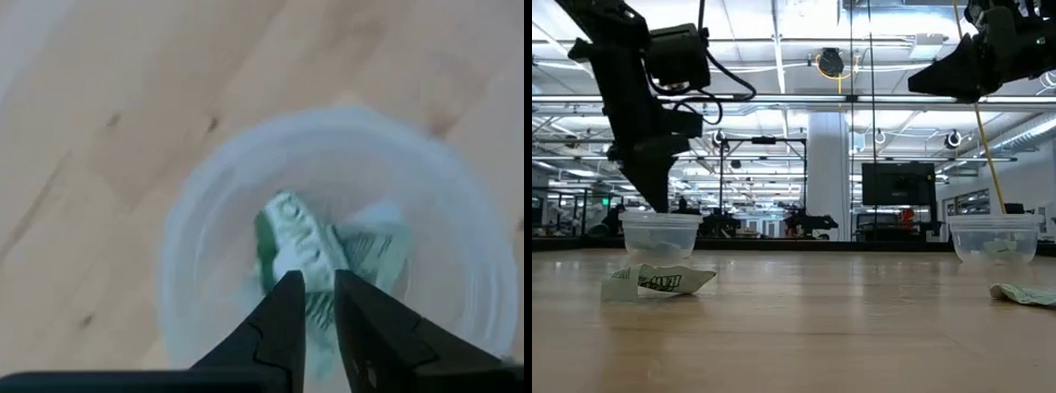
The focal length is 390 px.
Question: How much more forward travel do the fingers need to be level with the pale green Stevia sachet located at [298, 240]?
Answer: 43 mm

